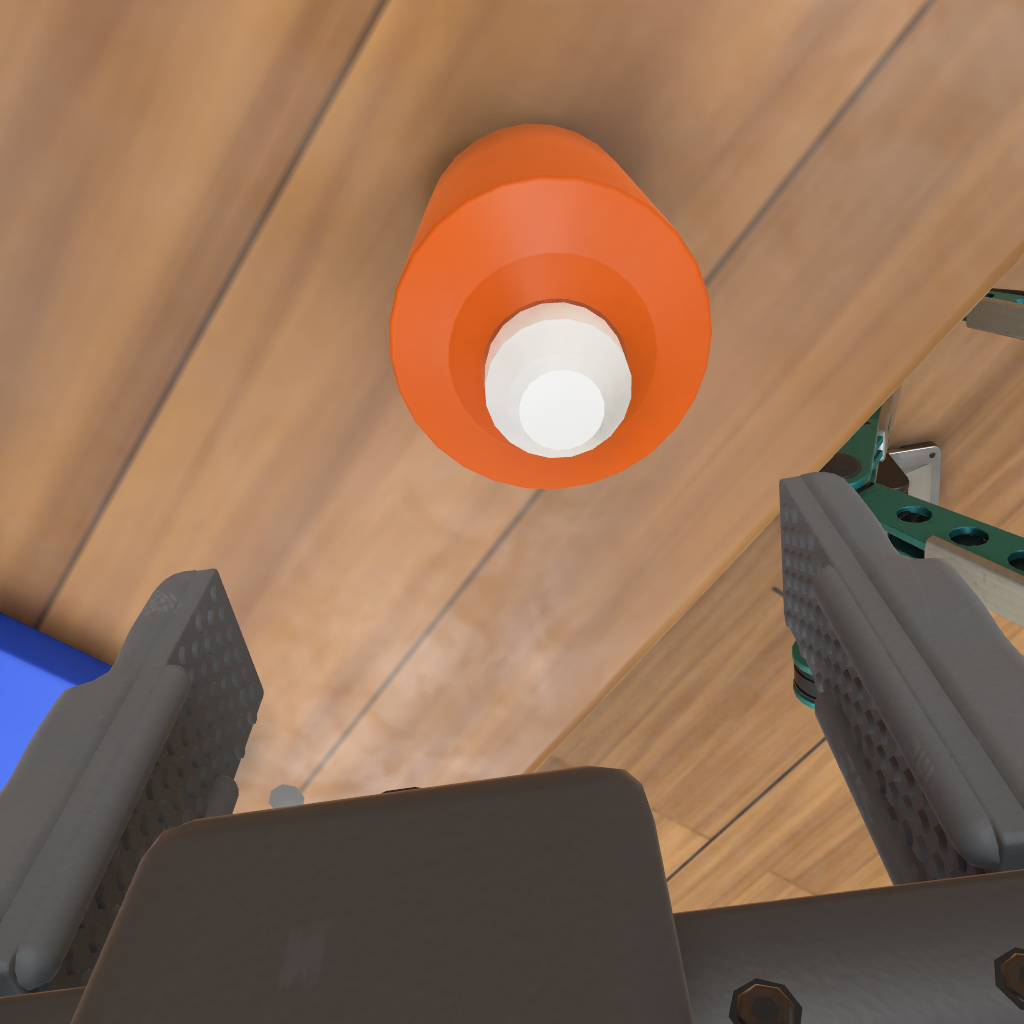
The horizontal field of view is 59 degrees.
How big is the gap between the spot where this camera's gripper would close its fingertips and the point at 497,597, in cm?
20.6

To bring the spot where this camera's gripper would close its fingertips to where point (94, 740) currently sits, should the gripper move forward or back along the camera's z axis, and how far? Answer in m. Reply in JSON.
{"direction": "back", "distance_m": 0.041}

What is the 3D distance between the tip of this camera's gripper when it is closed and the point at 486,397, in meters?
0.04

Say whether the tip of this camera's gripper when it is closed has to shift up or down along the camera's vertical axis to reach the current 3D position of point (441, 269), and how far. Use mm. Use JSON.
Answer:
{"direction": "up", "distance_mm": 63}

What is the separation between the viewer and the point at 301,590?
14.15 inches

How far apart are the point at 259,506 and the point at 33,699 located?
0.400 ft

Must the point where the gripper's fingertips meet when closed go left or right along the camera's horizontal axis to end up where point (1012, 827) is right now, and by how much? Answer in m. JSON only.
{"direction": "right", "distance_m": 0.047}

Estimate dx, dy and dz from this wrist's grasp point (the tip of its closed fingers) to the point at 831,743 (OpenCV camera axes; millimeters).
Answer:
(46, 19, -30)

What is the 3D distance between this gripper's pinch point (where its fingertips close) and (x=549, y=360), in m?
0.04

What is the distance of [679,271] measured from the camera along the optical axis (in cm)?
18.6

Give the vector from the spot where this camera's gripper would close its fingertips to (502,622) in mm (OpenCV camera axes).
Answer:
(-3, 31, 210)

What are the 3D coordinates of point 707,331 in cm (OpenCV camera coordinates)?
(4.2, -3.9, 19.4)

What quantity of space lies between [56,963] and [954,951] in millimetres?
84

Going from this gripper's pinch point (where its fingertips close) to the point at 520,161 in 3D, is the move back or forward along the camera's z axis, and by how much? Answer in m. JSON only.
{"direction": "forward", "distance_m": 0.045}

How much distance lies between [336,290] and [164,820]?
0.21m

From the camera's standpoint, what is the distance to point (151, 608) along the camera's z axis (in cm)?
14.4

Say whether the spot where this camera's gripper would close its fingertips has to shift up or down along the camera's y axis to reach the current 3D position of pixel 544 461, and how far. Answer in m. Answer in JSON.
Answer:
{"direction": "up", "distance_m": 0.025}

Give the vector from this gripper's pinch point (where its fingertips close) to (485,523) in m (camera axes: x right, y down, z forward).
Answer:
(-0.009, -0.009, 0.189)

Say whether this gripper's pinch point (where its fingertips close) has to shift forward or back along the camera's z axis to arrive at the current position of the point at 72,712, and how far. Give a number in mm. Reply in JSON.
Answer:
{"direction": "back", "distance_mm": 35}

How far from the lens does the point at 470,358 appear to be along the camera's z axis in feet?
0.60
